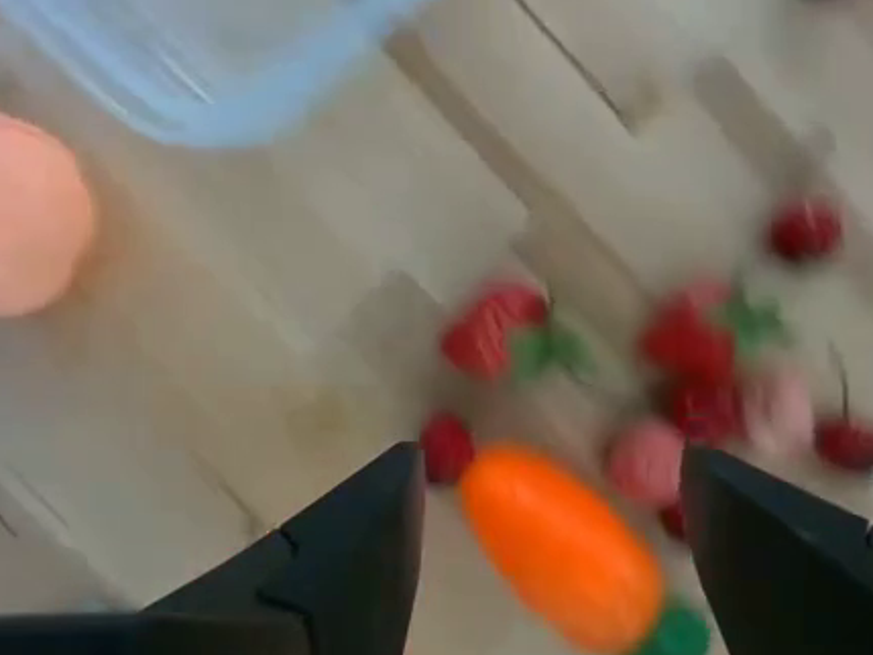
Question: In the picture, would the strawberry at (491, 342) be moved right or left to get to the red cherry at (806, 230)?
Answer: right

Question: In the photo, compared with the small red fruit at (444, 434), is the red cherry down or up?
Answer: up

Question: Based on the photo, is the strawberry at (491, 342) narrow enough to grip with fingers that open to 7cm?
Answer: yes

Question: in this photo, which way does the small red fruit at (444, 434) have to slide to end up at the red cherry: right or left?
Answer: right

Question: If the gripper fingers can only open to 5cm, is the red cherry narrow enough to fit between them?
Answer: yes

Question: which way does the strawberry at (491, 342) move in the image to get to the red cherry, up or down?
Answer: up

